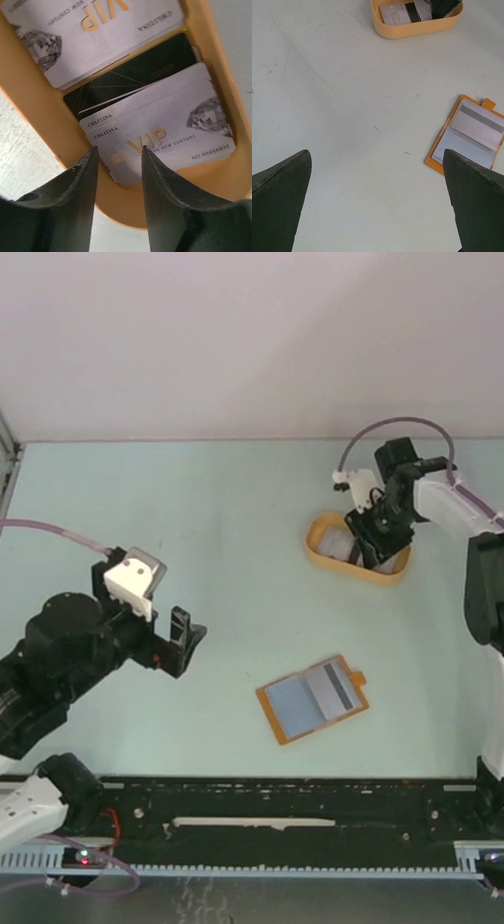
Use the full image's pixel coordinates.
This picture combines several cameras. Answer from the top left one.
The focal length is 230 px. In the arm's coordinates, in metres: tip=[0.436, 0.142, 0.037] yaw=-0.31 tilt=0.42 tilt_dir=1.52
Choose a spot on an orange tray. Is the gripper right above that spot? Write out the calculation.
Orange tray: pixel (28, 105)
Spot straight below the gripper: (119, 149)
Offset right in the image ≈ -0.048 m
Offset up in the image ≈ 0.037 m
Image right, in the arm's axes = (cos(yaw), sin(yaw)) = (cos(-0.31), sin(-0.31)) = (0.952, -0.305)
Image up, in the arm's axes = (-sin(yaw), cos(yaw)) = (0.305, 0.952)
Move = offset right × image right + offset up × image up = -0.048 × (0.952, -0.305) + 0.037 × (0.305, 0.952) = (-0.034, 0.050) m
Goal = tip + move = (0.436, 0.142) + (-0.034, 0.050) = (0.402, 0.192) m
Distance to move = √((-0.034)² + 0.050²) = 0.060 m
Lined up (within 0.02 m)? 0.060 ≥ 0.02, so no
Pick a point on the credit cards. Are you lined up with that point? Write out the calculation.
Credit cards: pixel (160, 126)
Spot straight below the gripper: (119, 149)
Offset right in the image ≈ 0.026 m
Offset up in the image ≈ 0.018 m
Image right, in the arm's axes = (cos(yaw), sin(yaw)) = (cos(-0.31), sin(-0.31)) = (0.952, -0.305)
Image up, in the arm's axes = (-sin(yaw), cos(yaw)) = (0.305, 0.952)
Move = offset right × image right + offset up × image up = 0.026 × (0.952, -0.305) + 0.018 × (0.305, 0.952) = (0.030, 0.009) m
Goal = tip + move = (0.436, 0.142) + (0.030, 0.009) = (0.466, 0.151) m
Distance to move = √(0.030² + 0.009²) = 0.031 m
Lined up (within 0.02 m)? 0.031 ≥ 0.02, so no
